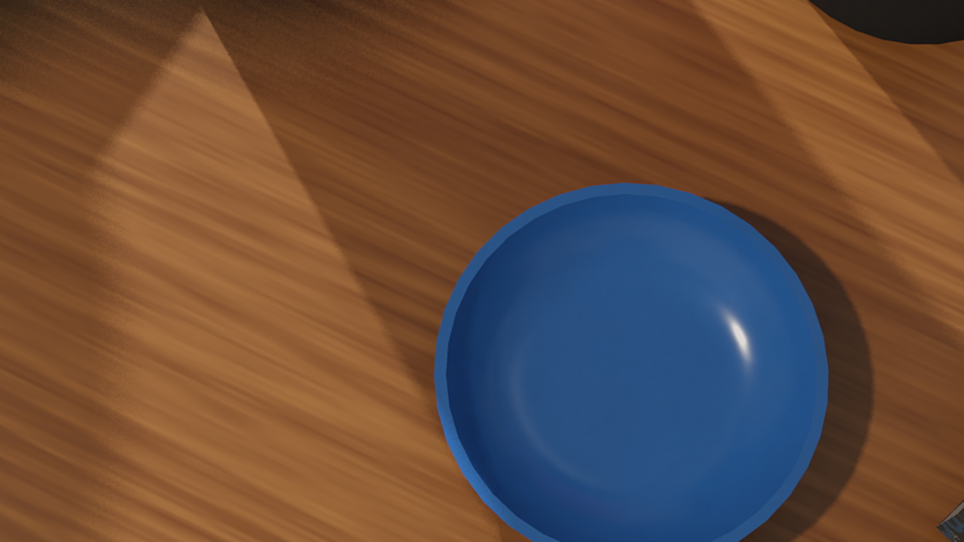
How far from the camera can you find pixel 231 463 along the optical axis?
1.887ft

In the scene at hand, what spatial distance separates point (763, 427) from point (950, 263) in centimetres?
7.1

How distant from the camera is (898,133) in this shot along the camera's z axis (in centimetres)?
60.3

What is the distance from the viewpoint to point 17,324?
0.583m

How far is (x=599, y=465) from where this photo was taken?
22.59 inches

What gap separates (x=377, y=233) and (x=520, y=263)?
4.1 cm

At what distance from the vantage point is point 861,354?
0.587 metres

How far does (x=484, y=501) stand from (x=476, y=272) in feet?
0.193

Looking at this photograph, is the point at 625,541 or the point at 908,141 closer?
the point at 625,541

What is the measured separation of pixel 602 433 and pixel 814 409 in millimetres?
55

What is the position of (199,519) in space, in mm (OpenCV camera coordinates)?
(-72, 64, 571)

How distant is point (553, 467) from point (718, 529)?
0.046m

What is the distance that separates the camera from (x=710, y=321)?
58.4 cm

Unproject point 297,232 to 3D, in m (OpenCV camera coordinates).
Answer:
(-0.049, -0.010, 0.591)

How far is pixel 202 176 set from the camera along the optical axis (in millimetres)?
594

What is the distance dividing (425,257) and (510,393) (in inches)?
1.72

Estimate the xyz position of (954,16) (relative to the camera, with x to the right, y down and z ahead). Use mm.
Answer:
(125, -67, 589)

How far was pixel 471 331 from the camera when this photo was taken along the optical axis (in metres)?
0.572

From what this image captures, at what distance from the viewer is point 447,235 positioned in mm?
592
